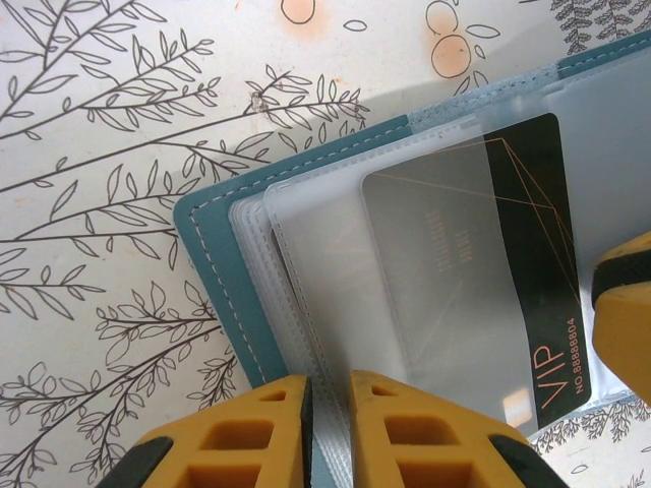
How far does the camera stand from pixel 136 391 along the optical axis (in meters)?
0.090

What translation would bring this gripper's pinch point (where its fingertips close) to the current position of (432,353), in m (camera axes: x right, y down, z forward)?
(0.025, -0.008, 0.004)

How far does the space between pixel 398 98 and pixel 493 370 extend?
0.075 metres

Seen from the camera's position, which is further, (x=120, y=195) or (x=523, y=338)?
(x=523, y=338)

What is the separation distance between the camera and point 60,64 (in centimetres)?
7.9

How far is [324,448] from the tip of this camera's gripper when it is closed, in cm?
1.7

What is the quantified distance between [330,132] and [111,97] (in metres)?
0.049

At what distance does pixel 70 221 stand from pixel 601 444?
0.185 meters

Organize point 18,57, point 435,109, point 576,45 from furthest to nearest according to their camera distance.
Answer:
1. point 576,45
2. point 435,109
3. point 18,57

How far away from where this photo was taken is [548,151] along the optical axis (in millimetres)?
98

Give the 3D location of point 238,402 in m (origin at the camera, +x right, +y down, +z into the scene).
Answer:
(-0.016, 0.030, 0.076)

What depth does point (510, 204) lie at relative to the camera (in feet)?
0.318

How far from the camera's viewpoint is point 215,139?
0.090m

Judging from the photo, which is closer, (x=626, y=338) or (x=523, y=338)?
(x=626, y=338)

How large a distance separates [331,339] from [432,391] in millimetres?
32

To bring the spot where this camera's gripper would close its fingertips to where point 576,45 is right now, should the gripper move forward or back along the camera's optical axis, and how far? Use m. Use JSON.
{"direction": "forward", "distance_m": 0.028}

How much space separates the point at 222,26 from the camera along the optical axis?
0.288 feet

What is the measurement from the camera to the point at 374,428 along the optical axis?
0.216 feet

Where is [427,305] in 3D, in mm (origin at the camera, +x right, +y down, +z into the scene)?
(25, 15, 95)

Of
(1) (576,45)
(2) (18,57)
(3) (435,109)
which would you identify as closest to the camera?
(2) (18,57)

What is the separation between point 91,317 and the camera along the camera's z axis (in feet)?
0.280

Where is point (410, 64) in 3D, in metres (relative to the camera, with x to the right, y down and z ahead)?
(0.023, -0.047, 0.104)

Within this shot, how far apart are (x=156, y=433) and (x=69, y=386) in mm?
34

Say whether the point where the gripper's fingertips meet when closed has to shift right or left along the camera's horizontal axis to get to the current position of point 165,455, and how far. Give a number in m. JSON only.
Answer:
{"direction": "left", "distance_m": 0.025}

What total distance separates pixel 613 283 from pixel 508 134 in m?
0.046

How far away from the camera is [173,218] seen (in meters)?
0.086
